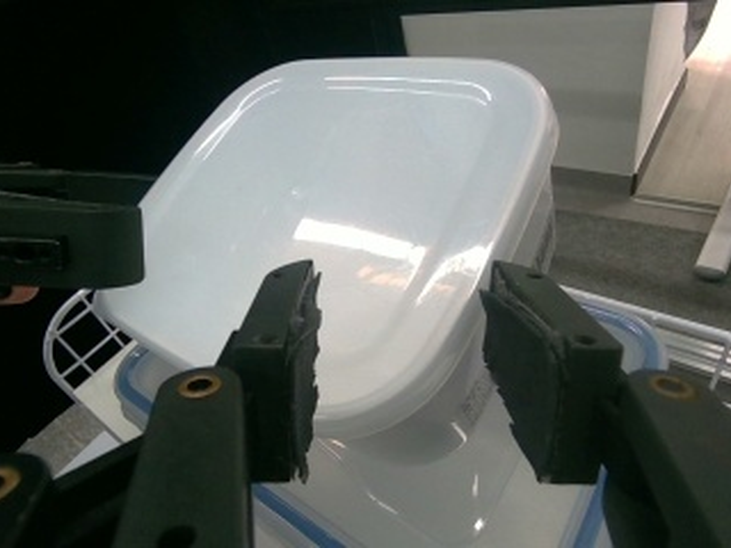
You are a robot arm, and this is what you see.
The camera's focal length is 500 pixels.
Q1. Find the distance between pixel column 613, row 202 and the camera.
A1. 1565 millimeters

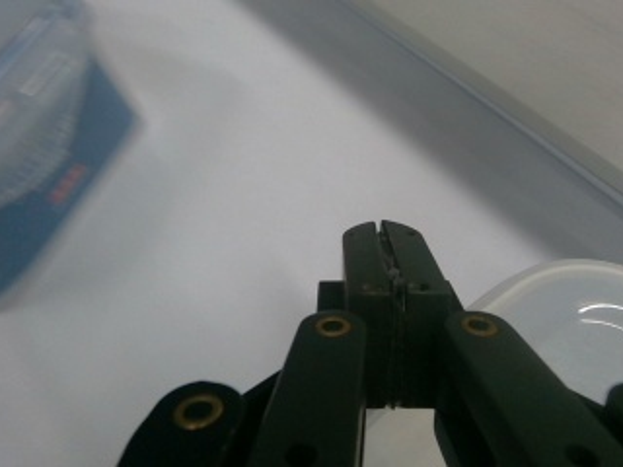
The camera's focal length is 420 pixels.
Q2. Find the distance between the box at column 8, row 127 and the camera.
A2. 144 millimeters

